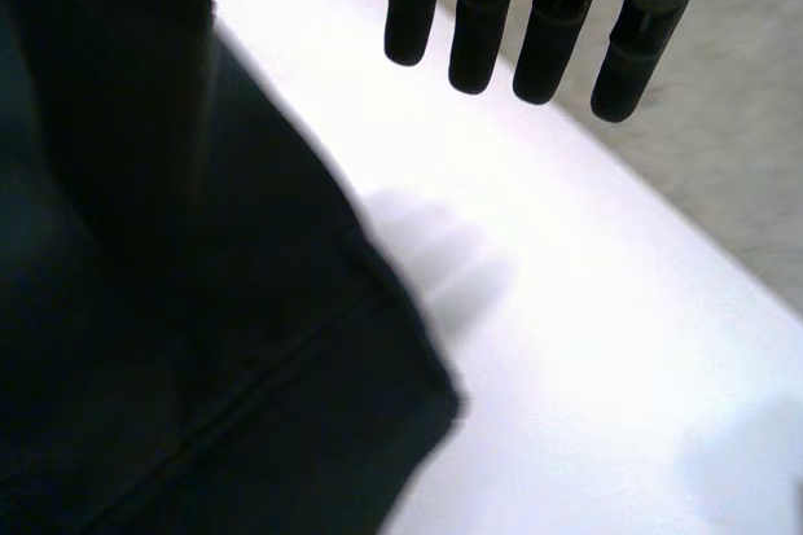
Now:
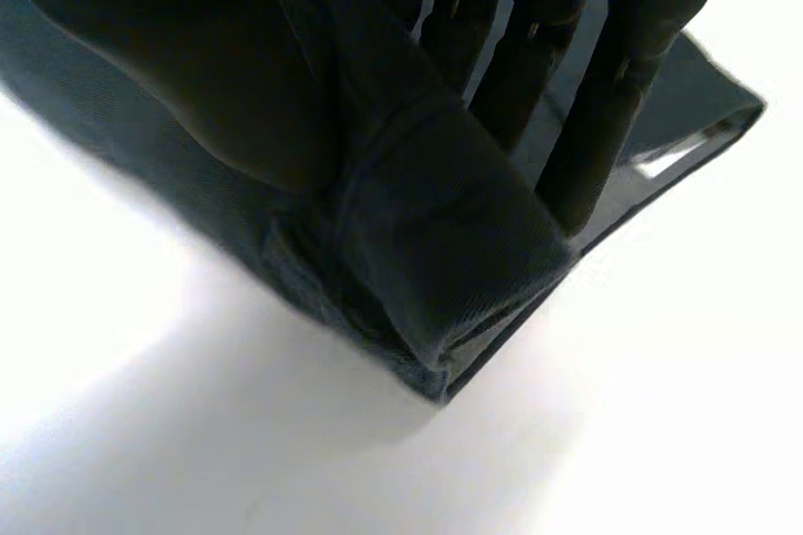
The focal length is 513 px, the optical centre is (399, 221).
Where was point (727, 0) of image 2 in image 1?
[528, 155]
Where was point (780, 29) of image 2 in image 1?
[580, 184]
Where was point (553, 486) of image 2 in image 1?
out of view
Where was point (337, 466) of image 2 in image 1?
out of view
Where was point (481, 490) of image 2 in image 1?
out of view
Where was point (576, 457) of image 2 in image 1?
out of view
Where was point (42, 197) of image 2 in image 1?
out of view
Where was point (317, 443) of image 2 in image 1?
out of view
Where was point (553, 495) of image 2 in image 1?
out of view
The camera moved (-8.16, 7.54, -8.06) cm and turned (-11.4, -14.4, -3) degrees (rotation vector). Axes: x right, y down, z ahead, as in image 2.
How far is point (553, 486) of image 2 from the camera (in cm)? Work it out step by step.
In image 1: out of view, so can't triangulate
Depth ≈ 19.9 cm
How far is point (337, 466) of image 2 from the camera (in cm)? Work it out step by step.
In image 1: out of view, so can't triangulate
Depth ≈ 18.0 cm
